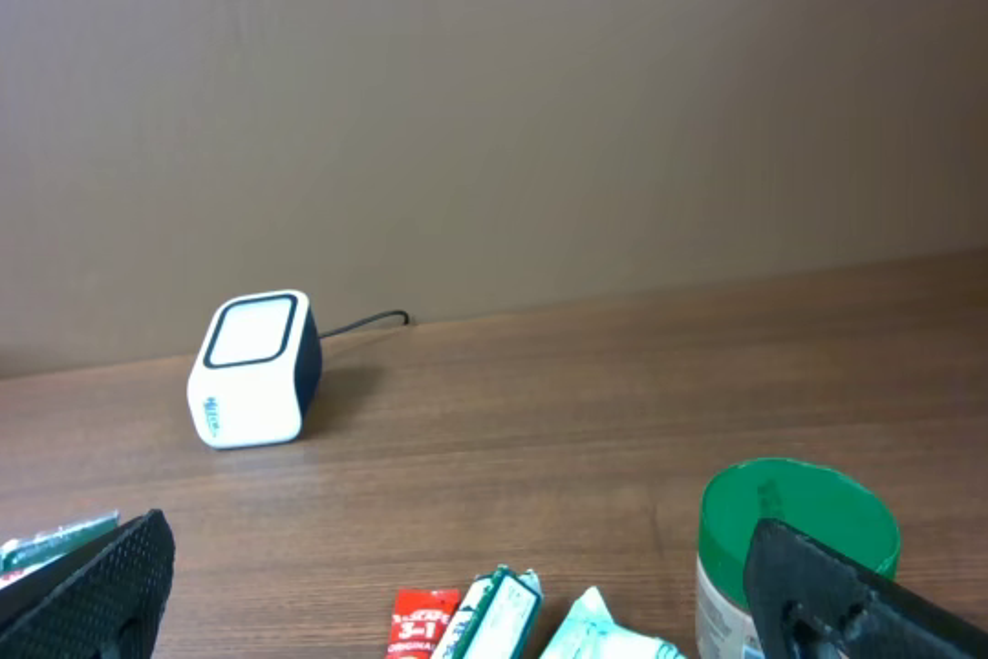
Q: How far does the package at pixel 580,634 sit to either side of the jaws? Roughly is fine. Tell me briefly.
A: My estimate is 52 mm to the right.
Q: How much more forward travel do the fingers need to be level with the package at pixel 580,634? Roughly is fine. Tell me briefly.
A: I'd say 104 mm.
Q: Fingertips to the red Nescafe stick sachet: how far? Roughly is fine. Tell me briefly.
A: Something like 219 mm.
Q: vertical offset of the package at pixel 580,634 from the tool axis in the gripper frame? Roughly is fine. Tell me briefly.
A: 153 mm down in the wrist view.
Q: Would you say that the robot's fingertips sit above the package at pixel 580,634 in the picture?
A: Yes.
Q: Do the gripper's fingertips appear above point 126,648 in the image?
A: Yes.
